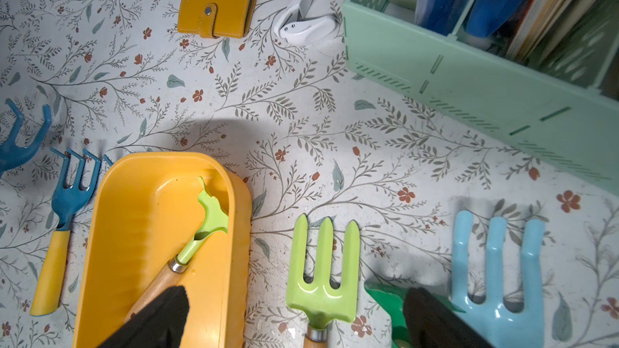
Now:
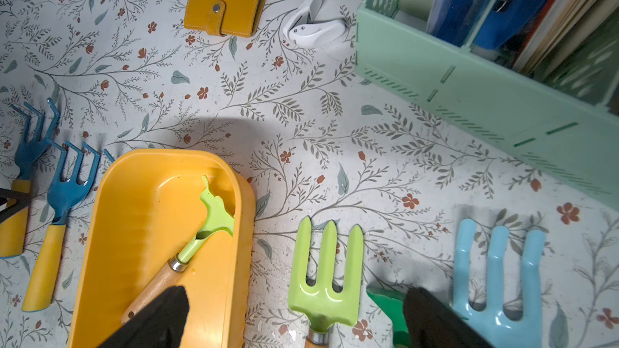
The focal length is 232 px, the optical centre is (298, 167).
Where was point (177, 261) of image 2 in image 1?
[176, 262]
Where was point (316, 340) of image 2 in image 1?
[314, 337]
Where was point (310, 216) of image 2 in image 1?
[306, 213]
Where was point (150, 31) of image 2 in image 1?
[145, 37]
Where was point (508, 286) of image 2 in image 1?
[508, 277]
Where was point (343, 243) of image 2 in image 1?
[340, 239]
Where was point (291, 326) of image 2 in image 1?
[291, 324]
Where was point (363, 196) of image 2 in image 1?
[359, 192]
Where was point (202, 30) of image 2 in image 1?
[195, 33]
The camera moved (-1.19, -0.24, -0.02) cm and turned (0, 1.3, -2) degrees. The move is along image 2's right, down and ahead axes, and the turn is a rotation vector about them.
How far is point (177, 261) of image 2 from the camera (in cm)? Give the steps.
Same point in image 1: (176, 262)
Lens distortion: small
Without the rotation = (176, 262) rotated by (0, -1.3, 2) degrees = (166, 259)
Parallax in x = 166 - 177 = -11 px
Pixels from centre = 166 - 298 = -132 px
Depth = (focal length * move right - pixels from centre * move ahead) / parallax = (232 * (-1.19) - (-132) * (-0.02)) / (-11) = (-276.08 - 2.64) / (-11) = -278.72 / (-11) = 25.3 cm
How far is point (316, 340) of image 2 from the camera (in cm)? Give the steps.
Same point in image 1: (314, 337)
Lens distortion: small, but non-square pixels can throw off triangulation
Depth by eye ≈ 22.0 cm
